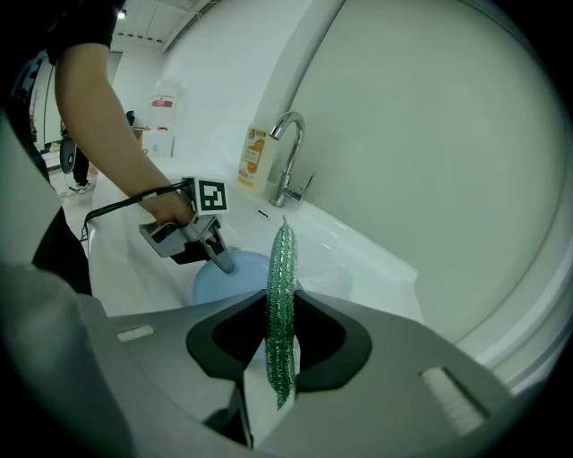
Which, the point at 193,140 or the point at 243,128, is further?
the point at 193,140

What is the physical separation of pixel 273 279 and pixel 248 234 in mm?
354

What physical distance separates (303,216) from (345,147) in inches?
11.99

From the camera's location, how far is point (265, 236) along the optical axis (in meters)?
0.406

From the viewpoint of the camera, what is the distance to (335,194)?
1.608ft

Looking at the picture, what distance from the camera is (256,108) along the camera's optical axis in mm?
430

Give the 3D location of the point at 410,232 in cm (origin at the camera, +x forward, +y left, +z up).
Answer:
(38.3, -44.6, -2.2)

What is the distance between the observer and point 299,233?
0.360m

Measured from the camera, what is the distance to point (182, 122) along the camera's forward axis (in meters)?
0.751

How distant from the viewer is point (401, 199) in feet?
1.242

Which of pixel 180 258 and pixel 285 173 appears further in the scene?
pixel 285 173

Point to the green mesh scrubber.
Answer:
(282,296)

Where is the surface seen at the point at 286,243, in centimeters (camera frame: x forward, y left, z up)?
(10.7, 0.0, -1.4)

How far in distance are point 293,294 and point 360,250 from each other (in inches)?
13.34

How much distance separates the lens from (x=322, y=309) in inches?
2.75

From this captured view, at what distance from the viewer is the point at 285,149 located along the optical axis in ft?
1.508

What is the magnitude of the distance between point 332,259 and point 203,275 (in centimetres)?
29.8

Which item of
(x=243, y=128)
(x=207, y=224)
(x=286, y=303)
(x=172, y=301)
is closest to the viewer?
(x=286, y=303)
